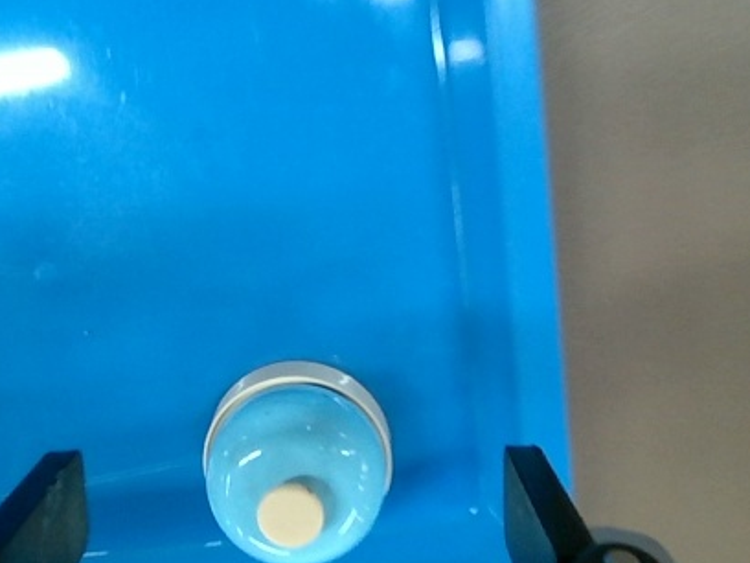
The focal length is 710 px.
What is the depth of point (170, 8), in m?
0.228
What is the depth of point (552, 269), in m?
0.209
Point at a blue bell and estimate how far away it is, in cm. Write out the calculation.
Location: (296, 462)
Edge pixels: (203, 464), (392, 464)
Size in the image = 392 - 203 = 189 px
Real size ≈ 6.1 cm
Depth = focal length * real size / size in the image = 710 * 6.1 / 189 = 22.9 cm
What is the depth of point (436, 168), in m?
0.233
